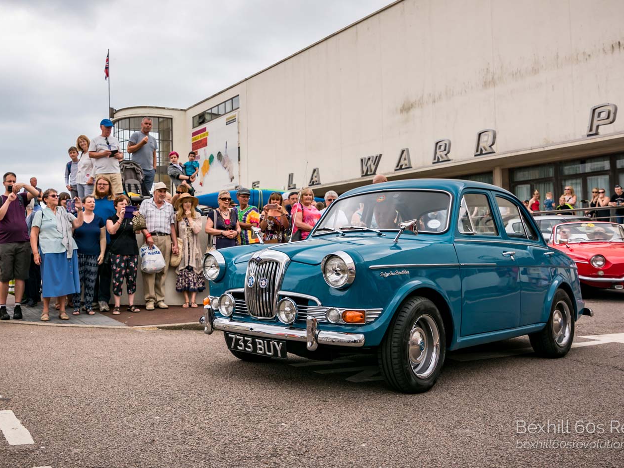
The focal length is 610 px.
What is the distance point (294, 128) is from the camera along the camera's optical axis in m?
34.7

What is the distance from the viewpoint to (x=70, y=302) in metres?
10.8

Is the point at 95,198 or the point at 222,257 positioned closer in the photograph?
the point at 222,257

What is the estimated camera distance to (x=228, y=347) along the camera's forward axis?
5603 mm

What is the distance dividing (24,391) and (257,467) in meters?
2.56

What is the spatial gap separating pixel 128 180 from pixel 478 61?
15362 mm

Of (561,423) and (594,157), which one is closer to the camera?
(561,423)

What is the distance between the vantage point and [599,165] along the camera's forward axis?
22396mm

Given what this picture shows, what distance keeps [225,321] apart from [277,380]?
685mm

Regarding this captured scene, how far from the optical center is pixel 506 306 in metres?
5.69

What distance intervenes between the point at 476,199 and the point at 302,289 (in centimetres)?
217

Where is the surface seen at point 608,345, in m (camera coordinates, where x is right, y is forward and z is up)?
(3.37, 6.94, -1.26)

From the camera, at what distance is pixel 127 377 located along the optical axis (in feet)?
17.8

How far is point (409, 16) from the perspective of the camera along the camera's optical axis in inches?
1045

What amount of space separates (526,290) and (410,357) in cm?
181

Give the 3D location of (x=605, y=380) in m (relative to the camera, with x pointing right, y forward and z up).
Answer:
(2.54, 5.28, -1.27)

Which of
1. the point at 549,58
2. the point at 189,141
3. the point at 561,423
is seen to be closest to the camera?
the point at 561,423

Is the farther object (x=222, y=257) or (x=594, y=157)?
(x=594, y=157)

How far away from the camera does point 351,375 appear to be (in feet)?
18.1

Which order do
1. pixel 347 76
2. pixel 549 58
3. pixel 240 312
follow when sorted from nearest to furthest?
pixel 240 312, pixel 549 58, pixel 347 76

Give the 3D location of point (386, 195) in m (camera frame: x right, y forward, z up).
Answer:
(0.72, 5.90, 0.37)

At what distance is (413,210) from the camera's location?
18.5 ft

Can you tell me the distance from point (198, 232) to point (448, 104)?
56.2 ft
